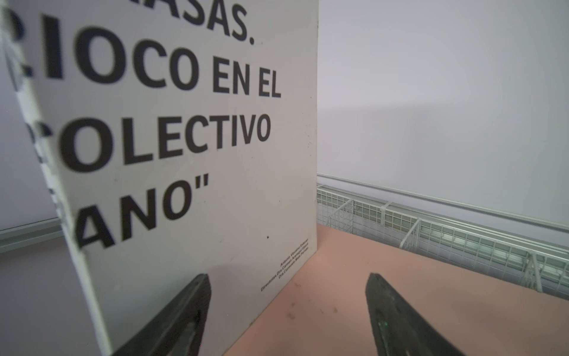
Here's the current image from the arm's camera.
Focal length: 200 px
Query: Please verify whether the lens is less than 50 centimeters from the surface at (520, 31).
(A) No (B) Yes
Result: (B) Yes
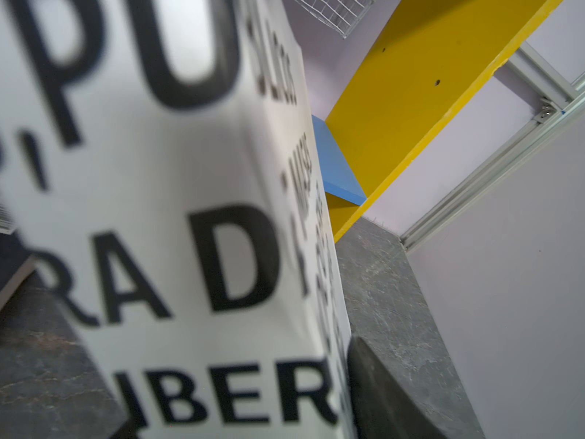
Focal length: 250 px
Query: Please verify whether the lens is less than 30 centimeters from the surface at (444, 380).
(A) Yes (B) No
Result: (B) No
